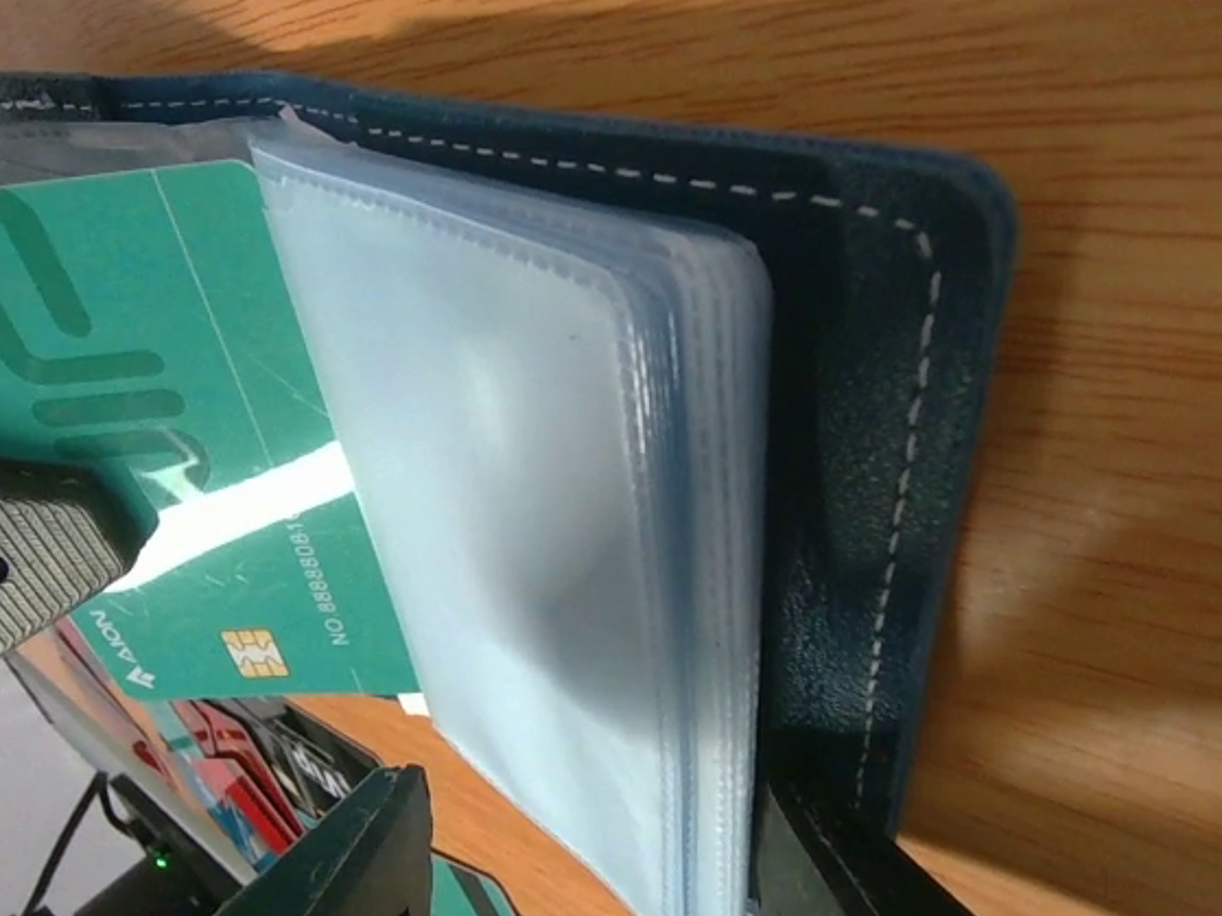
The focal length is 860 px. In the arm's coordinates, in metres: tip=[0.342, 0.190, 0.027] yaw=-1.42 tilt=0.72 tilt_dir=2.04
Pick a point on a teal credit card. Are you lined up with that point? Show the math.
Teal credit card: pixel (101, 322)
Going straight down, the gripper lands at: (617, 787)
Error right in the picture ≈ -0.070 m
Error up in the picture ≈ 0.041 m
Picture right, in the arm's axes = (cos(yaw), sin(yaw)) = (cos(-1.42), sin(-1.42)) = (0.150, -0.989)
Picture up, in the arm's axes = (-sin(yaw), cos(yaw)) = (0.989, 0.150)
Move = error right × picture right + error up × picture up = -0.070 × (0.150, -0.989) + 0.041 × (0.989, 0.150) = (0.030, 0.075) m
New position = tip + move = (0.342, 0.190) + (0.030, 0.075) = (0.372, 0.265) m
Distance to move = √(0.030² + 0.075²) = 0.081 m
Lined up (within 0.02 m)? 0.081 ≥ 0.02, so no
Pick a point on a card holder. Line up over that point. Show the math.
Card holder: pixel (884, 241)
Going straight down, the gripper lands at: (617, 787)
Error right in the picture ≈ 0.014 m
Error up in the picture ≈ 0.065 m
Picture right, in the arm's axes = (cos(yaw), sin(yaw)) = (cos(-1.42), sin(-1.42)) = (0.150, -0.989)
Picture up, in the arm's axes = (-sin(yaw), cos(yaw)) = (0.989, 0.150)
Move = error right × picture right + error up × picture up = 0.014 × (0.150, -0.989) + 0.065 × (0.989, 0.150) = (0.066, -0.004) m
New position = tip + move = (0.342, 0.190) + (0.066, -0.004) = (0.408, 0.186) m
Distance to move = √(0.066² + (-0.004)²) = 0.066 m
Lined up before the move (within 0.02 m)? 0.066 ≥ 0.02, so no
